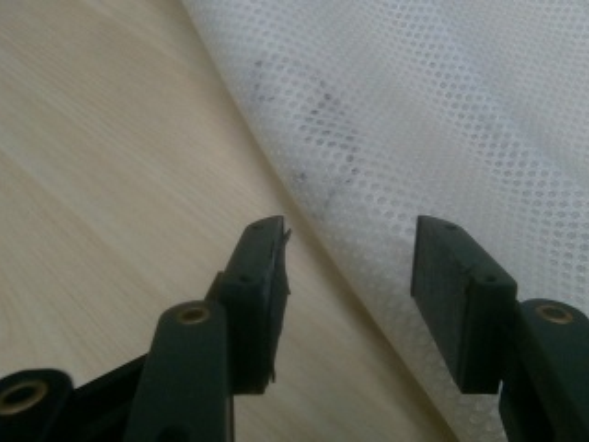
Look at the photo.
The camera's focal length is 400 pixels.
**Question:** what depth is pixel (164, 203) at
(in mm) Return JSON.
**Answer:** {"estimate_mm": 161}

**Question:** Guess how far pixel (69, 61) is from the lens. (in mm) Return JSON.
**Answer:** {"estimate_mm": 189}

**Question:** I need the actual distance from pixel (308, 253) to pixel (69, 61), not the on-screen one. (in mm) Return JSON.
**Answer:** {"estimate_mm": 144}

**Question:** From this vantage point, how far off is pixel (479, 203) in mm? Return JSON.
**Answer:** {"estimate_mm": 143}

**Question:** nearer the camera? pixel (308, 253) or pixel (251, 337)
Return JSON.
**Answer:** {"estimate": "pixel (251, 337)"}

**Question:** distance pixel (251, 337) and pixel (45, 227)
(in mm) Return JSON.
**Answer:** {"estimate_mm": 132}

**Question:** Work out how far pixel (580, 232) is from the camera's viewpoint. (in mm) Return JSON.
**Answer:** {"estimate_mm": 131}

**Question:** What is the depth value of pixel (45, 227) in mm? Return JSON.
**Answer:** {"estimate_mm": 165}

